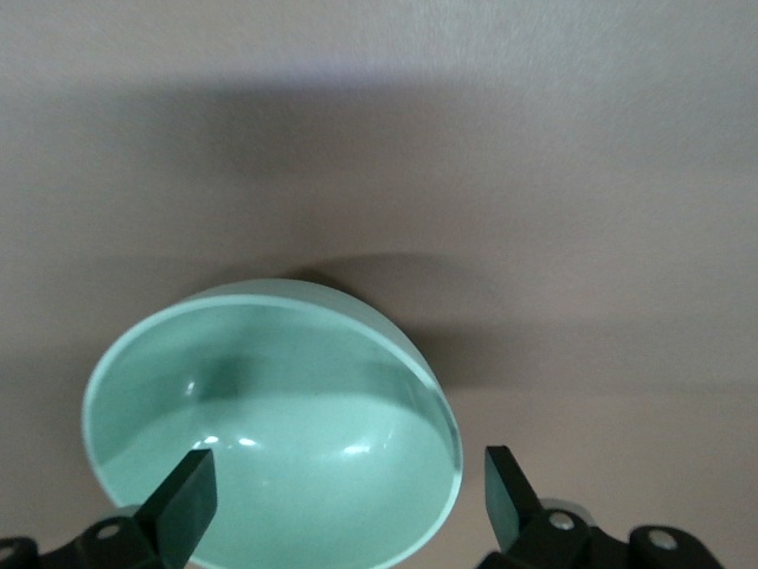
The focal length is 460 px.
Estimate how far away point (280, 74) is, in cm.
15.9
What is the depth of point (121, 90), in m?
0.16
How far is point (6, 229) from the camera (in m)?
0.19
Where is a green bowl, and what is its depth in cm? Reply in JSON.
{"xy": [272, 428], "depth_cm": 21.5}
